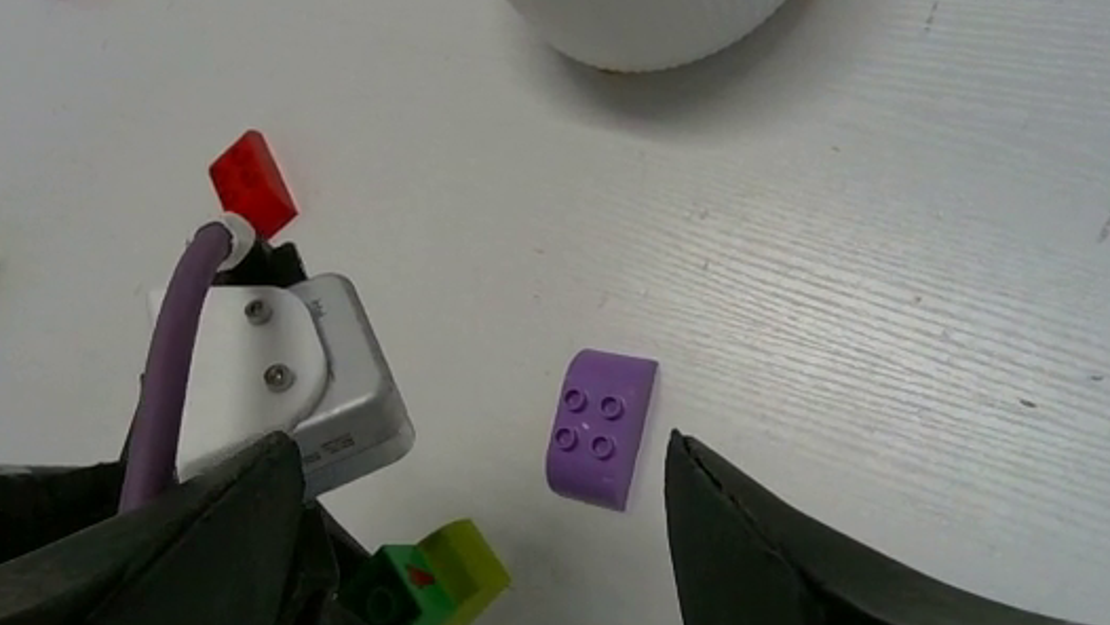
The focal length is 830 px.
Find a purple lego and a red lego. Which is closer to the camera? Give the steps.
Purple lego: at (608, 389), depth ≈ 33.2 cm
Red lego: at (247, 180), depth ≈ 44.7 cm
Depths: 33.2 < 44.7
Closer: purple lego
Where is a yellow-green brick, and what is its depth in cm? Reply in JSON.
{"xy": [458, 554], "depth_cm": 32.1}
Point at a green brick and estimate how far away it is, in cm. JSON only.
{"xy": [397, 592], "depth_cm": 30.9}
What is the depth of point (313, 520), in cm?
20.6
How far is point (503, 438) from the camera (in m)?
0.370
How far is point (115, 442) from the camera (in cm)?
48.2
